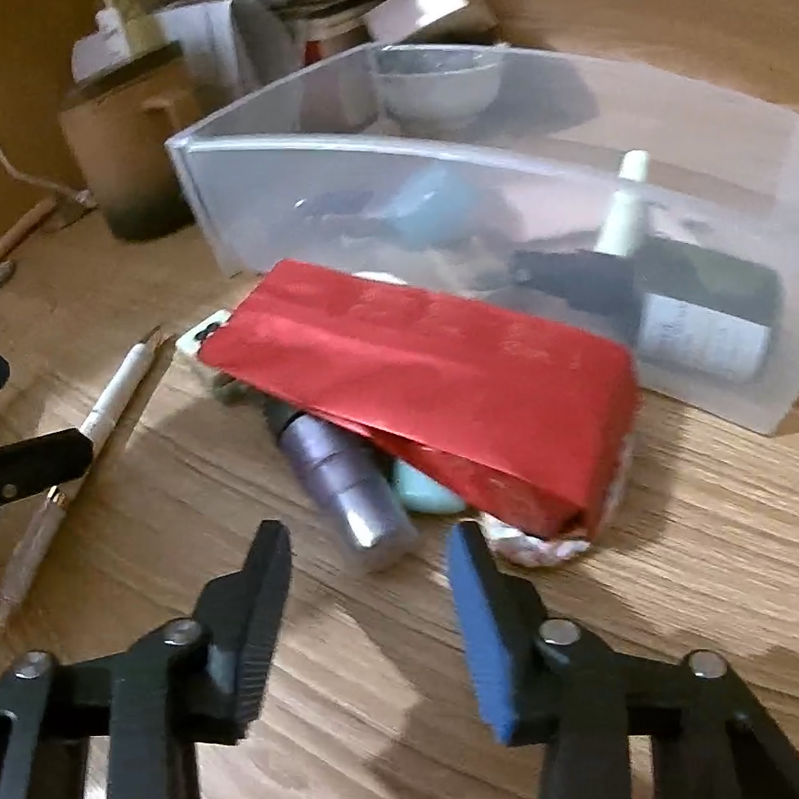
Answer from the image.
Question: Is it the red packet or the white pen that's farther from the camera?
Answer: the white pen

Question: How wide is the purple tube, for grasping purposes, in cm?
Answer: 2.2 centimetres

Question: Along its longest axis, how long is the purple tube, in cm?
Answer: 4.8 centimetres

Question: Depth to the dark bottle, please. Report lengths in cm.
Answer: 12.1 centimetres

